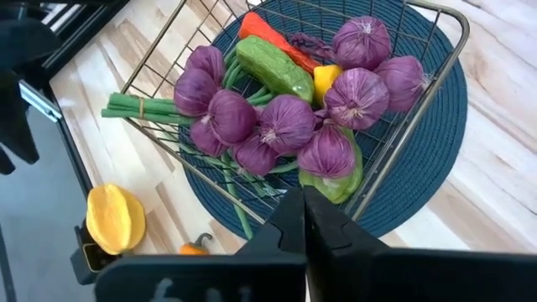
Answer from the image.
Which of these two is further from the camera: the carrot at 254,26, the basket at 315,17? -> the basket
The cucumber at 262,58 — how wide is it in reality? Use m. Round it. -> about 0.04m
